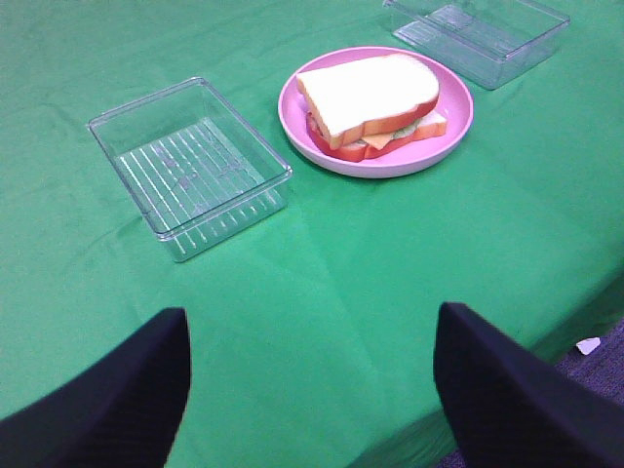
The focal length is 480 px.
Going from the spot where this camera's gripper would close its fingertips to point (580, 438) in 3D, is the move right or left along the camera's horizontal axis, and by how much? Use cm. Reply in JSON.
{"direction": "right", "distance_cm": 3.6}

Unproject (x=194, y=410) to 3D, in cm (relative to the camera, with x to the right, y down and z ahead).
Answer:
(-8.3, 14.3, 34.9)

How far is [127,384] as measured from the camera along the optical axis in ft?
0.274

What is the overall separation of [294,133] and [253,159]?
57 mm

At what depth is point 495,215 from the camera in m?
0.456

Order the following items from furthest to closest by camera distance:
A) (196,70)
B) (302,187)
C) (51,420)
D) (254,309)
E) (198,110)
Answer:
1. (196,70)
2. (198,110)
3. (302,187)
4. (254,309)
5. (51,420)

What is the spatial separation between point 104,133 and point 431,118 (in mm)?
346

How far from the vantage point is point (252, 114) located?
22.32 inches

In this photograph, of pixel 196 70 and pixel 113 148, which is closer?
pixel 113 148

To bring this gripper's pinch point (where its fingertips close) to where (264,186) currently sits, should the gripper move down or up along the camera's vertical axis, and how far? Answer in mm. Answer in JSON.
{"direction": "up", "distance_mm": 55}

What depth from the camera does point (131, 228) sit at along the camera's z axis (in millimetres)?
461

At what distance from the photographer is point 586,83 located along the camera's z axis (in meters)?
0.582

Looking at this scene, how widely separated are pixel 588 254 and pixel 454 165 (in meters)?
0.148

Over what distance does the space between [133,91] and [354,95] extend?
0.949 ft

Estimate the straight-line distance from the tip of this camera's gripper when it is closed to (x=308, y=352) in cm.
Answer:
26.5

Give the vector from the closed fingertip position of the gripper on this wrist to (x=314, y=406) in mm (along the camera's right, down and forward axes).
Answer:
(3, 108, 228)

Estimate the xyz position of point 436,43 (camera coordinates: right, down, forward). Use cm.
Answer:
(16.0, -21.5, 61.5)

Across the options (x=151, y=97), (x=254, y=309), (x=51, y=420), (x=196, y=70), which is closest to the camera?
(x=51, y=420)

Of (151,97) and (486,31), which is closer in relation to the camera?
(151,97)

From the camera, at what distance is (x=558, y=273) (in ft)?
1.361

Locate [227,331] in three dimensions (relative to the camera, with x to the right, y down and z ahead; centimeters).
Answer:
(-6.6, 9.5, 38.8)

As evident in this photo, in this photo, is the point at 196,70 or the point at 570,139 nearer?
the point at 570,139

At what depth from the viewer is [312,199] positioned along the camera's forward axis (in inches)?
18.81

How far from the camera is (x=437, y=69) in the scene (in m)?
0.565

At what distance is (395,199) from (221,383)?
0.770 feet

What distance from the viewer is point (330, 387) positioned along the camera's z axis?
35.6 cm

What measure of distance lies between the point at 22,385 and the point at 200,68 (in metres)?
0.423
